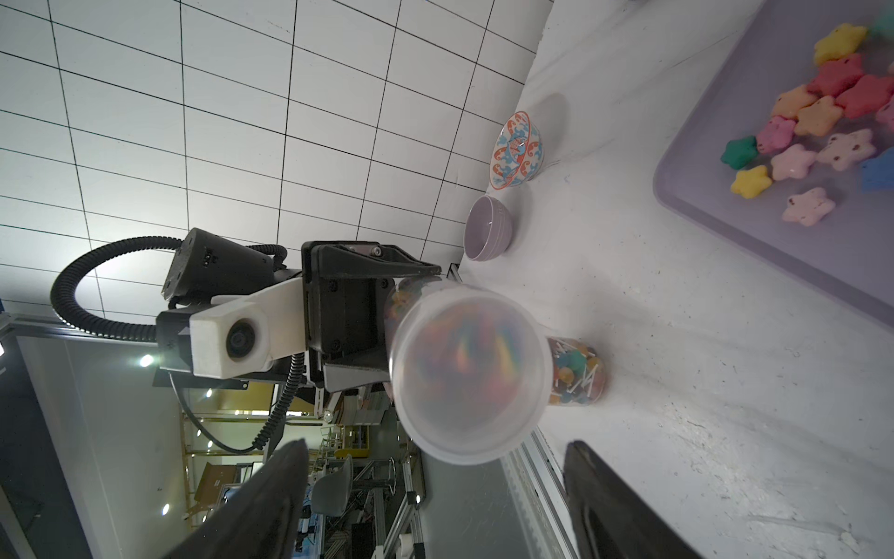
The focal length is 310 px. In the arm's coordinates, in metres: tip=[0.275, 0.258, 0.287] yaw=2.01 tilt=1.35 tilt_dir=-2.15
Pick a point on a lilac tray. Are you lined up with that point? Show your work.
Lilac tray: pixel (789, 247)
Where the gripper would land if it went straight down: (460, 458)
Error right in the picture ~ 0.032 m
Error up in the picture ~ 0.131 m
Picture right, in the arm's axes = (cos(yaw), sin(yaw)) = (cos(2.01), sin(2.01)) = (-0.425, 0.905)
Picture up, in the arm's axes = (-sin(yaw), cos(yaw)) = (-0.905, -0.425)
Move = error right * picture right + error up * picture up = 0.032 * (-0.425, 0.905) + 0.131 * (-0.905, -0.425) = (-0.132, -0.027) m
New position = tip + move = (0.275, 0.258) + (-0.132, -0.027) = (0.143, 0.231) m
Length of the move = sqrt((-0.132)**2 + (-0.027)**2) = 0.135 m
Lined up (within 0.02 m)? 0.135 >= 0.02, so no
